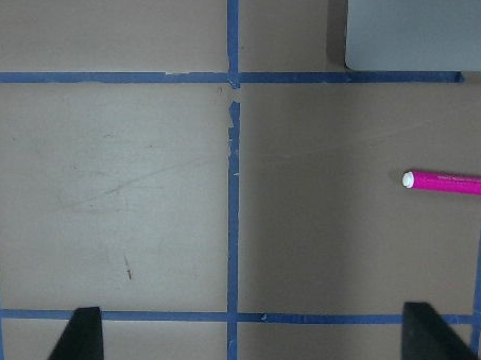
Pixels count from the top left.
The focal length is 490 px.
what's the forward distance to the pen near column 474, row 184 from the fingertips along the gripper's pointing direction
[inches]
11.4in

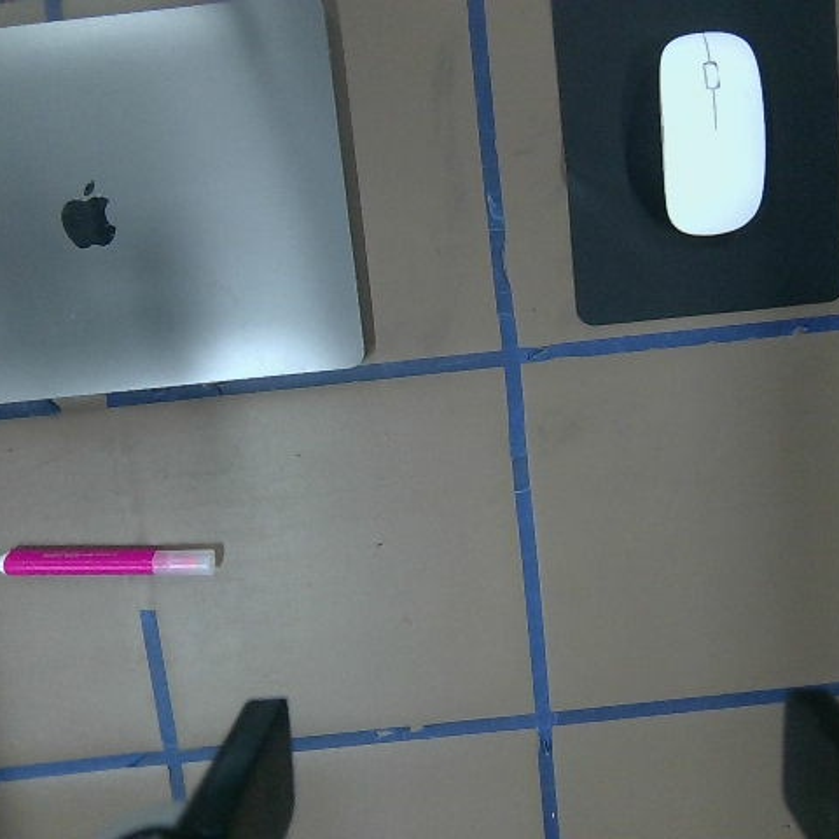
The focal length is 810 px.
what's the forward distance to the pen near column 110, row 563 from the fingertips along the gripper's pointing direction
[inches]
13.5in

